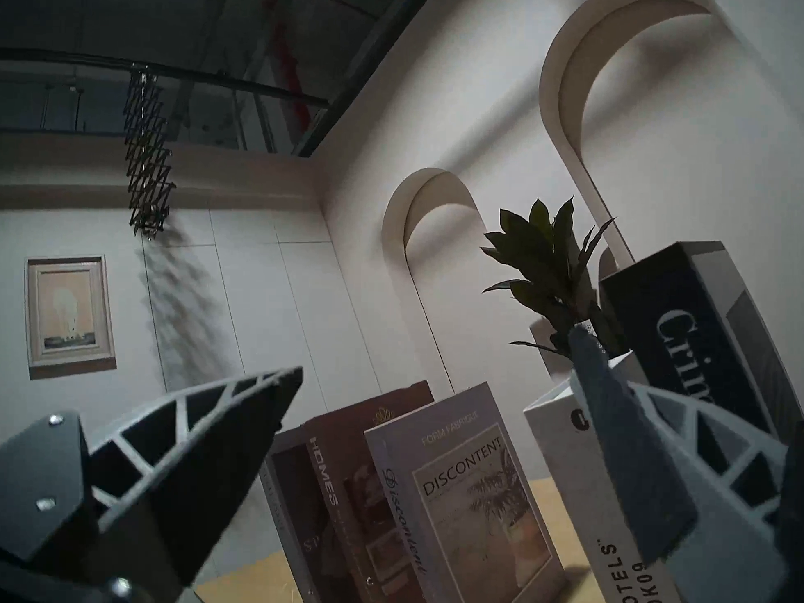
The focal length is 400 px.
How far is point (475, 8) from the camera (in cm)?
193.2
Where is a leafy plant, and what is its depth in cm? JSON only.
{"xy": [540, 246], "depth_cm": 144.5}
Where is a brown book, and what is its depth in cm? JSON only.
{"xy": [383, 571], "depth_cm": 37.5}
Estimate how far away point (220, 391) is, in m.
0.085
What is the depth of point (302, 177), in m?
2.916
